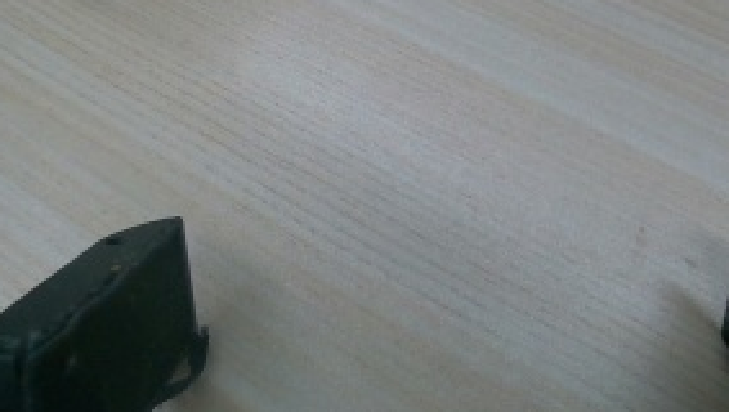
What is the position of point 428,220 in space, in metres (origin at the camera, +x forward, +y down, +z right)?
(0.111, 0.003, 0.013)

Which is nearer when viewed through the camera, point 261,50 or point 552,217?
point 552,217

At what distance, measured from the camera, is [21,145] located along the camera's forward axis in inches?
4.97

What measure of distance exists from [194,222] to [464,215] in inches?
2.13

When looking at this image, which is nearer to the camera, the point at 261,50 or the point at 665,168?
the point at 665,168

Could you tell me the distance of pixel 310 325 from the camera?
0.104 metres

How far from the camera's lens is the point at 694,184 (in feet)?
0.360

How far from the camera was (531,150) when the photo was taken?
0.116 m

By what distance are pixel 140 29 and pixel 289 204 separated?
0.062 metres

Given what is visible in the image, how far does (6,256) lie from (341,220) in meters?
0.066

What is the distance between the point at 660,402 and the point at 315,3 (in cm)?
11.4

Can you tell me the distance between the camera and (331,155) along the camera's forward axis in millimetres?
119

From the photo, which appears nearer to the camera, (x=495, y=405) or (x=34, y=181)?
(x=495, y=405)

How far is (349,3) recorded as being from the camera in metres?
0.137

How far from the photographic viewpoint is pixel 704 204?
4.24 inches

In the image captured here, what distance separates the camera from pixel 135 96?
5.11 inches

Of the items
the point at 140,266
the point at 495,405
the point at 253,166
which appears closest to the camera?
the point at 140,266

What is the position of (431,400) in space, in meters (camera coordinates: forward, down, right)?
(0.096, 0.034, 0.012)

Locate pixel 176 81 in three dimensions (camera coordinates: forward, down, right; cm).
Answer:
(13.1, -2.8, -4.2)

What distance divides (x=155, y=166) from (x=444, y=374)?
2.88 inches

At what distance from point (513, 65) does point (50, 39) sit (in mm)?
110

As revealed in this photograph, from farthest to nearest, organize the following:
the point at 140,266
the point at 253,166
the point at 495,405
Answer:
1. the point at 253,166
2. the point at 495,405
3. the point at 140,266

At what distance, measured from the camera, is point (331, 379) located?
10.0 cm
